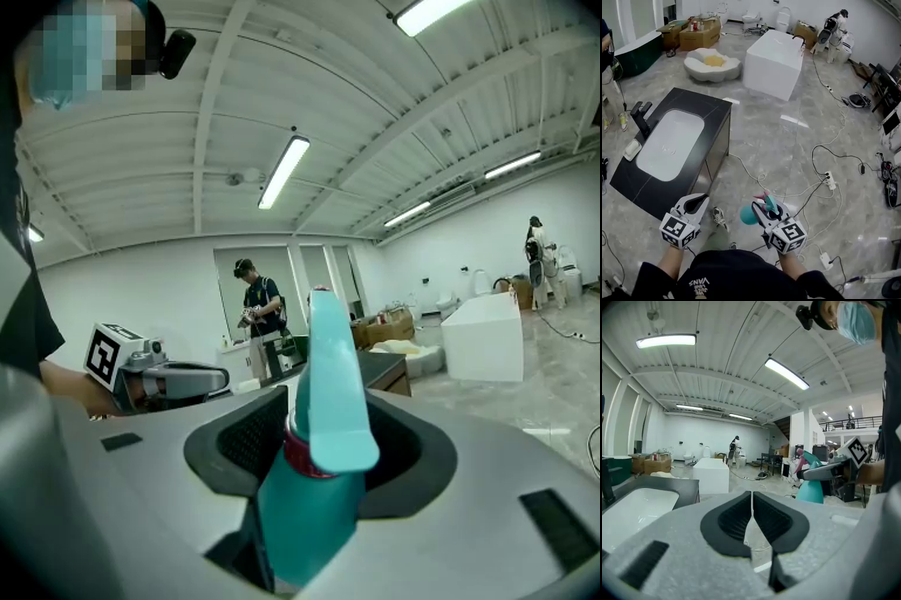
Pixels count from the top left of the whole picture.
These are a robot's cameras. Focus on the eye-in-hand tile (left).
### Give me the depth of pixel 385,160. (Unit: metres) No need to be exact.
2.07 metres

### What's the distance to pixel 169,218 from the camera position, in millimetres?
2369 millimetres

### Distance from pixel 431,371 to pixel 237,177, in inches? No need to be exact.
118 inches

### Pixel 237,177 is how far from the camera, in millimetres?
1676 millimetres

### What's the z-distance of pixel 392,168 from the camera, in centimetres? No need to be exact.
226 centimetres

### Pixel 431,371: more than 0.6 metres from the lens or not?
yes

